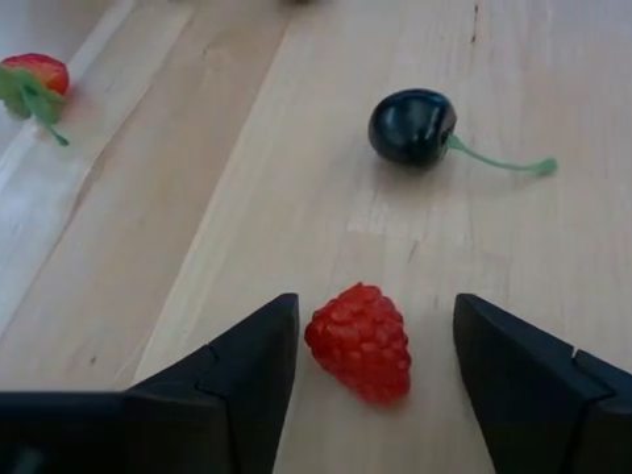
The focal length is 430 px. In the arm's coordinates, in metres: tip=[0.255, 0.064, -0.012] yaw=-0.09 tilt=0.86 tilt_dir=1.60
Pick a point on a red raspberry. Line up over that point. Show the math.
Red raspberry: at (362, 341)
Spot straight below the gripper: (378, 315)
Gap right in the image ~ -0.003 m
Gap up in the image ~ -0.009 m
Image right, in the arm's axes = (cos(yaw), sin(yaw)) = (cos(-0.09), sin(-0.09)) = (0.996, -0.090)
Image up, in the arm's axes = (-sin(yaw), cos(yaw)) = (0.090, 0.996)
Move = gap right * image right + gap up * image up = -0.003 * (0.996, -0.090) + (-0.009) * (0.090, 0.996) = (-0.004, -0.009) m
Target = tip + move = (0.255, 0.064) + (-0.004, -0.009) = (0.251, 0.055) m
Distance to move = sqrt((-0.004)**2 + (-0.009)**2) = 0.010 m
Already lined up (within 0.02 m)? 0.010 < 0.02, so yes
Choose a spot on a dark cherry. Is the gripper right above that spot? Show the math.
Dark cherry: at (412, 128)
Spot straight below the gripper: (378, 315)
Gap right in the image ~ 0.013 m
Gap up in the image ~ 0.048 m
Image right, in the arm's axes = (cos(yaw), sin(yaw)) = (cos(-0.09), sin(-0.09)) = (0.996, -0.090)
Image up, in the arm's axes = (-sin(yaw), cos(yaw)) = (0.090, 0.996)
Move = gap right * image right + gap up * image up = 0.013 * (0.996, -0.090) + 0.048 * (0.090, 0.996) = (0.017, 0.047) m
Target = tip + move = (0.255, 0.064) + (0.017, 0.047) = (0.272, 0.111) m
Distance to move = sqrt(0.017**2 + 0.047**2) = 0.050 m
Lined up (within 0.02 m)? 0.050 >= 0.02, so no
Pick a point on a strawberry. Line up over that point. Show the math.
Strawberry: at (32, 75)
Spot straight below the gripper: (378, 315)
Gap right in the image ~ -0.121 m
Gap up in the image ~ 0.093 m
Image right, in the arm's axes = (cos(yaw), sin(yaw)) = (cos(-0.09), sin(-0.09)) = (0.996, -0.090)
Image up, in the arm's axes = (-sin(yaw), cos(yaw)) = (0.090, 0.996)
Move = gap right * image right + gap up * image up = -0.121 * (0.996, -0.090) + 0.093 * (0.090, 0.996) = (-0.112, 0.104) m
Target = tip + move = (0.255, 0.064) + (-0.112, 0.104) = (0.143, 0.168) m
Distance to move = sqrt((-0.112)**2 + 0.104**2) = 0.153 m
Already lined up (within 0.02 m)? 0.153 >= 0.02, so no
